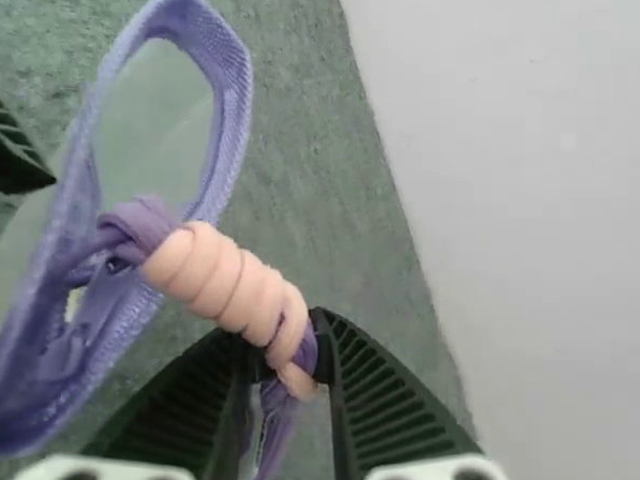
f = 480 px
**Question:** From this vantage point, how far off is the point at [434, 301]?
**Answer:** Its depth is about 54.3 centimeters.

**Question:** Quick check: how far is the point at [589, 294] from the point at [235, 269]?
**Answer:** My estimate is 42.4 centimeters.

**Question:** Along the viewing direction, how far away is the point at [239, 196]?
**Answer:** 39.5 centimeters.

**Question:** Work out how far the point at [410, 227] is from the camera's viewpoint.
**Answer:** I'd estimate 54.0 centimeters.

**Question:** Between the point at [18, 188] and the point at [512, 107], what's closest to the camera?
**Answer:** The nearer one is the point at [18, 188].

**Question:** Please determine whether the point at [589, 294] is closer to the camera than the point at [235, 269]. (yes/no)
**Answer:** No

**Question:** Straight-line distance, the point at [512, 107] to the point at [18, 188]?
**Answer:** They're about 41.4 centimeters apart.

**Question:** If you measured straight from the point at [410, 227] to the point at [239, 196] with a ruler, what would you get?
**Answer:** 22.3 centimeters

